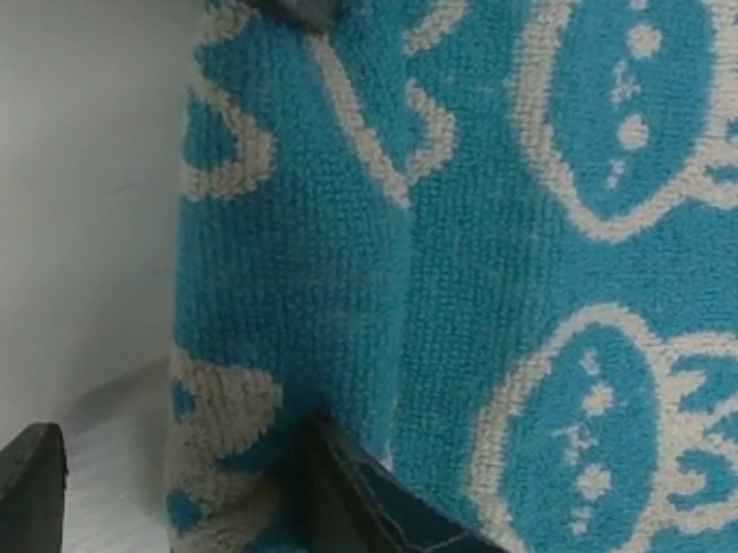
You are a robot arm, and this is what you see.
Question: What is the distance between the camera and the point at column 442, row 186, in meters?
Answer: 0.152 meters

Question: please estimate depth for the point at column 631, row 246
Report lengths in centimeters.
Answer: 16.9 centimeters

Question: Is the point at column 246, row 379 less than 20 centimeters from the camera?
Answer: yes

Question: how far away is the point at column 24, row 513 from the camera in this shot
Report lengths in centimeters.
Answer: 10.3 centimeters

